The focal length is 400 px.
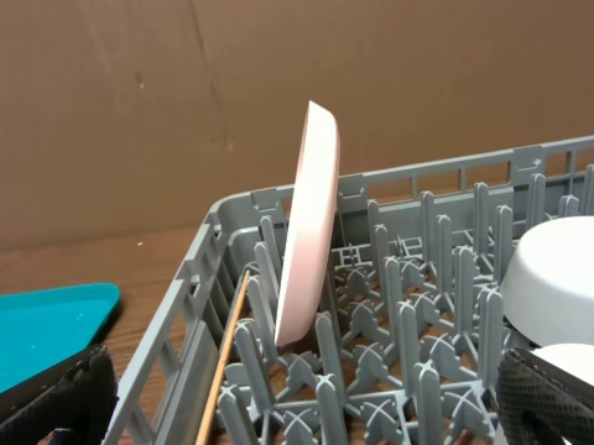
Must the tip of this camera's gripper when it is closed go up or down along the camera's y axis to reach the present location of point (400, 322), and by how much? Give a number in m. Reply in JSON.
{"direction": "down", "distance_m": 0.026}

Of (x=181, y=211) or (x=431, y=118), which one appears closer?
(x=431, y=118)

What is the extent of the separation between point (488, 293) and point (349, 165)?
1.249 feet

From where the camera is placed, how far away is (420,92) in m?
0.547

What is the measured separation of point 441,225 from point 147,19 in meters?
0.451

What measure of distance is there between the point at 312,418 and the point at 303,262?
11.9cm

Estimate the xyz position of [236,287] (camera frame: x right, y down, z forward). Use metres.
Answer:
(-0.064, 0.070, 0.434)

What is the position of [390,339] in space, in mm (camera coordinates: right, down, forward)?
(78, 98, 334)

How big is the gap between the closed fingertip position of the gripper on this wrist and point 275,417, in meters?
0.210

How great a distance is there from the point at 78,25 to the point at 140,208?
270mm

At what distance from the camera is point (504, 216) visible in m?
0.348

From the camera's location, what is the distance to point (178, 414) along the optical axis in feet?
0.833

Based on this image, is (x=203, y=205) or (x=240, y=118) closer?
(x=240, y=118)

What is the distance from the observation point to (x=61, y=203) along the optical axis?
657 millimetres

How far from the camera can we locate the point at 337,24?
51.2cm

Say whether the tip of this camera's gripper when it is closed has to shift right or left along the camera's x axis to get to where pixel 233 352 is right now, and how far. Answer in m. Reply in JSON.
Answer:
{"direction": "left", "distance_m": 0.057}

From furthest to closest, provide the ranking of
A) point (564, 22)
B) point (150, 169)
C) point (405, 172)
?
point (150, 169) → point (564, 22) → point (405, 172)

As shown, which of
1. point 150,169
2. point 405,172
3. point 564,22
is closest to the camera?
point 405,172

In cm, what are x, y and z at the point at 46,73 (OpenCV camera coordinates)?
(-34.8, -20.7, 55.9)

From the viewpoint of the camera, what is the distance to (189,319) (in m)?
0.305

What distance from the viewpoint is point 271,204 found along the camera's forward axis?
0.449 metres

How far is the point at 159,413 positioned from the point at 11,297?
40.0 centimetres

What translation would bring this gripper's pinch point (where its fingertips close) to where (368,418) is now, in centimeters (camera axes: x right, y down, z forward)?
(4.5, 9.4, 16.7)

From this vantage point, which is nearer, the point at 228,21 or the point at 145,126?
the point at 228,21

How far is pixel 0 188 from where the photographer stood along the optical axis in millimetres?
652

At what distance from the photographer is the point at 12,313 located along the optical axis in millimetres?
506

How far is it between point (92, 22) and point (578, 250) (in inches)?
23.39
